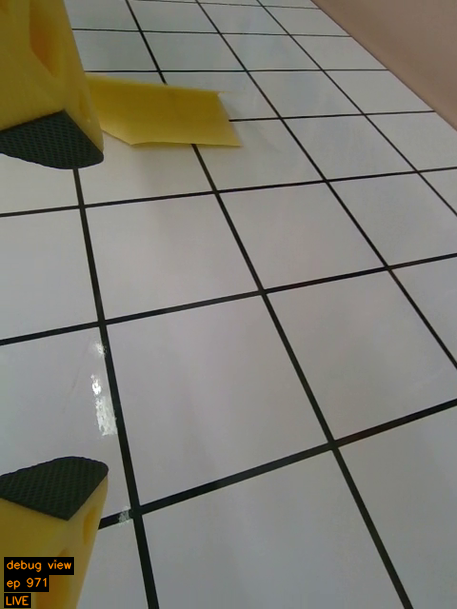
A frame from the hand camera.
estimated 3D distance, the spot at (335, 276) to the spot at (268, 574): 7.0 inches.
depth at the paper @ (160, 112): 13.7 inches.
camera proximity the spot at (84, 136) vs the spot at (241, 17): The spot at (84, 136).
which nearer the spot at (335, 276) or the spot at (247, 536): The spot at (247, 536).
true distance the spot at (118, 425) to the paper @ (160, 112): 11.4 inches.
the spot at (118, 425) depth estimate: 7.2 inches.
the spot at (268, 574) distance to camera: 6.2 inches.
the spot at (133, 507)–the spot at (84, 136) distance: 6.0 inches.
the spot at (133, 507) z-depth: 6.5 inches.
